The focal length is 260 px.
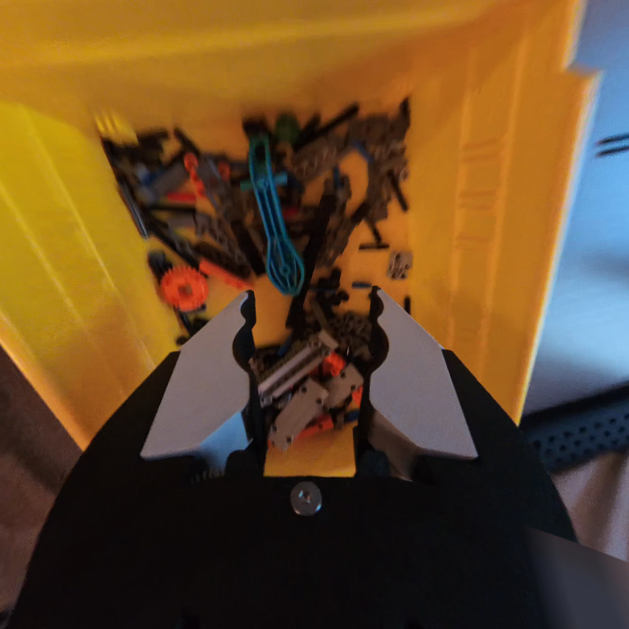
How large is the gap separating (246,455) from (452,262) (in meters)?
0.162

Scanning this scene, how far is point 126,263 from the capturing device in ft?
0.485

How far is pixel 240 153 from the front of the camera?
0.532 ft

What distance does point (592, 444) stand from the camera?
342mm

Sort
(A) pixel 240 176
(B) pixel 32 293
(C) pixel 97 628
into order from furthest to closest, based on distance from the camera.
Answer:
1. (A) pixel 240 176
2. (B) pixel 32 293
3. (C) pixel 97 628

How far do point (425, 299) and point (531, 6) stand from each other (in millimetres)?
149

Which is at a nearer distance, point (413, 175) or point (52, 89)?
point (52, 89)

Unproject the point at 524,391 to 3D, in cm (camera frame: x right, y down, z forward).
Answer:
(11.7, 4.3, 14.7)

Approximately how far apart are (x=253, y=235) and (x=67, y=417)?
131 mm

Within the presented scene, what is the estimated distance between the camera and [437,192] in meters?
0.165

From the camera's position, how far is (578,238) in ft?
0.778

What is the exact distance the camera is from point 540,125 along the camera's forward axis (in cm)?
10.6

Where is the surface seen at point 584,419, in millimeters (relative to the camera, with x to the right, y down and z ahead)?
(326, 126, 318)

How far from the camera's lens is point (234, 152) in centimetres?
16.2

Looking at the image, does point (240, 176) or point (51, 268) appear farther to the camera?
point (240, 176)

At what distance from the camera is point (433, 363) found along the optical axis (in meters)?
0.085

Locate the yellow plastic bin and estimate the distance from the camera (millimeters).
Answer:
[61, 211], 112 millimeters
